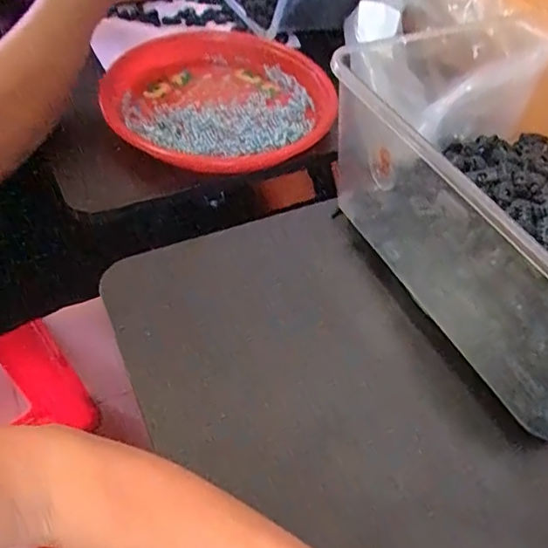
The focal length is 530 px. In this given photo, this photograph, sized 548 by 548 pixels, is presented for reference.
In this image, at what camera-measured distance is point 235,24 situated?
768 mm

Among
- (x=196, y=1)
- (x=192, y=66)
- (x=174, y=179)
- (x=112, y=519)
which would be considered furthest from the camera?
(x=196, y=1)

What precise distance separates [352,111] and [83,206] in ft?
0.834

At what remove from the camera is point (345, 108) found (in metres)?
0.430

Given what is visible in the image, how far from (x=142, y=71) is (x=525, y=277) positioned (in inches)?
18.84

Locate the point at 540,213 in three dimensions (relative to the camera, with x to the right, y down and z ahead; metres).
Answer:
(0.201, -0.046, 0.401)

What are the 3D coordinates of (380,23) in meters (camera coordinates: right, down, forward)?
(0.124, -0.289, 0.615)

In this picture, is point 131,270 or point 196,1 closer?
point 131,270

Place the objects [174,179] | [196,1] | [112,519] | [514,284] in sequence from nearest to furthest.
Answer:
[112,519] < [514,284] < [174,179] < [196,1]

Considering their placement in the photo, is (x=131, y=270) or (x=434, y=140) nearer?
(x=131, y=270)

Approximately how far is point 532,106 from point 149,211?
418mm

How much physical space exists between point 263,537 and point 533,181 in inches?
14.07

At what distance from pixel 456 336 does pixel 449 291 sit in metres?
0.034

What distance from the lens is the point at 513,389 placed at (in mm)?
355

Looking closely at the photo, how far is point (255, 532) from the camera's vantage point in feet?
0.861

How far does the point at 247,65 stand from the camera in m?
0.645

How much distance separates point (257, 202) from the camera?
0.559 meters

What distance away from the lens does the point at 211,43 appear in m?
0.689

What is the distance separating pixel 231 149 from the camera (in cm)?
53.1

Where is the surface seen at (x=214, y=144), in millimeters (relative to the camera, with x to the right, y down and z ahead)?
(-60, -130, 531)

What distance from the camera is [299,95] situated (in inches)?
23.77

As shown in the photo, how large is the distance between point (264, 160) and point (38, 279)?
0.315 meters

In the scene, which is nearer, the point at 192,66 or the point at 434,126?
the point at 434,126
